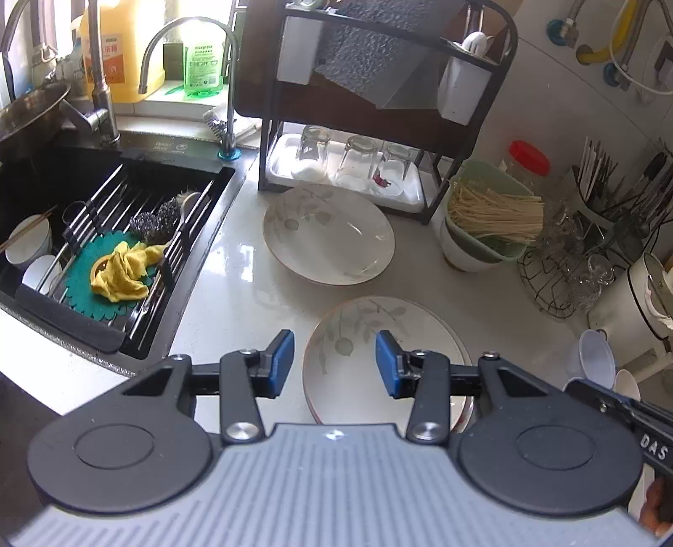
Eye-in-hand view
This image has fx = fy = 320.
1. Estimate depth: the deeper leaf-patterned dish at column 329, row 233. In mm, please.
~475 millimeters
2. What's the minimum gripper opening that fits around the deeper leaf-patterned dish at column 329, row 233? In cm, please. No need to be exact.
~19 centimeters
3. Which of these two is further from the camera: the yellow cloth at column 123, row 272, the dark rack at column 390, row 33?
The yellow cloth
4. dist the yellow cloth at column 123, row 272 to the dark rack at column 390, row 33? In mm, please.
~498 millimeters
